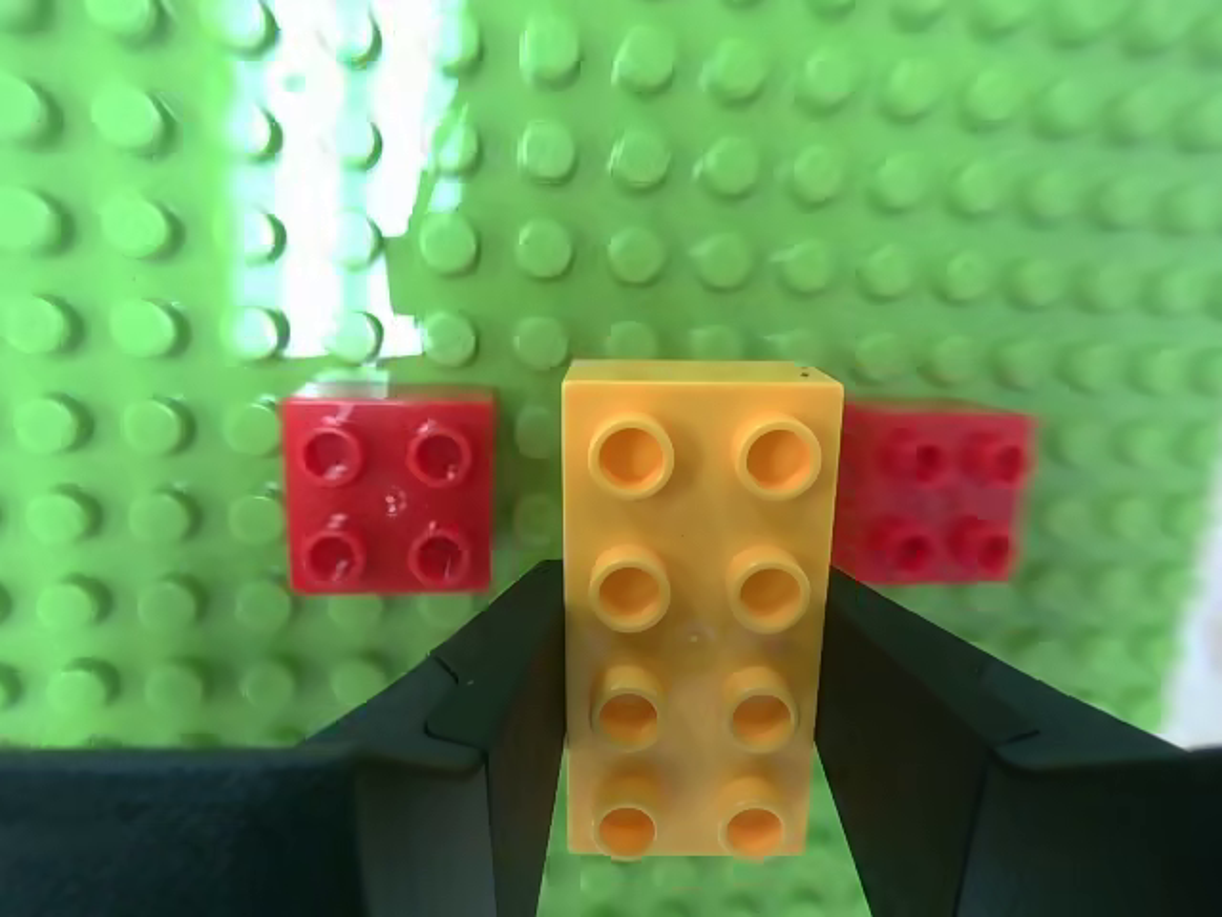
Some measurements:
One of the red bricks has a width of 3.2 centimetres.
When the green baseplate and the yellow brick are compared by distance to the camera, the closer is the yellow brick.
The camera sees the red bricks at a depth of 12.1 centimetres.
